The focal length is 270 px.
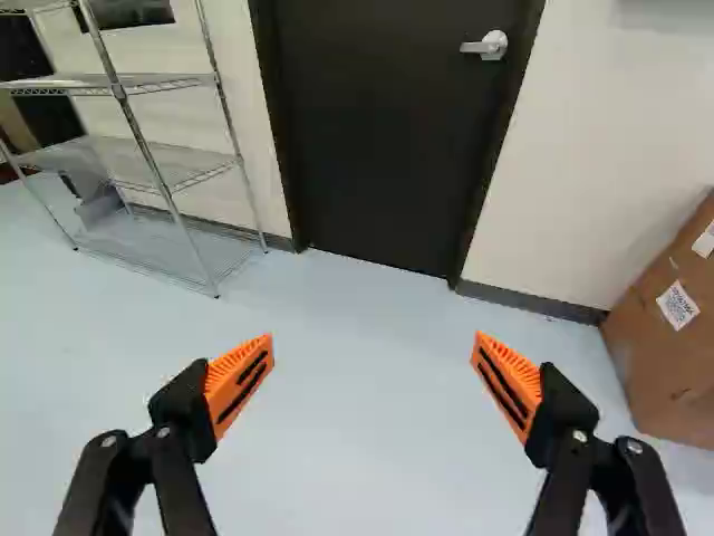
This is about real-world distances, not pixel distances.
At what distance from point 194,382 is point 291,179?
1.390 metres

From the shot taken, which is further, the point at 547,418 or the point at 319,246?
the point at 319,246

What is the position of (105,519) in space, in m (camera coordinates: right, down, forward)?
(-0.081, 0.075, 0.078)

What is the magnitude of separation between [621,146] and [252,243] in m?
1.774

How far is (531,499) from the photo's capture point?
0.750 meters

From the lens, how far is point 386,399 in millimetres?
959

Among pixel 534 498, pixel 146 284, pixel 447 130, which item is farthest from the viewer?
pixel 146 284

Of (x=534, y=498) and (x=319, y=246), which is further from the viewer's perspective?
(x=319, y=246)

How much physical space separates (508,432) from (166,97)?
2.003 metres

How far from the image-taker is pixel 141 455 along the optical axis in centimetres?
9.9

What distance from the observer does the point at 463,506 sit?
29.00 inches

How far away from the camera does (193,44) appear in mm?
1066

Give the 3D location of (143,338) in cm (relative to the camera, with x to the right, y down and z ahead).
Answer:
(-96.6, 25.3, 113.8)

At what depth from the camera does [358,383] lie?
1003mm

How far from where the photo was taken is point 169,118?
1310 mm

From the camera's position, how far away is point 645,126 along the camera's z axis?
761 mm

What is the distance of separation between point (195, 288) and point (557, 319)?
70.24 inches
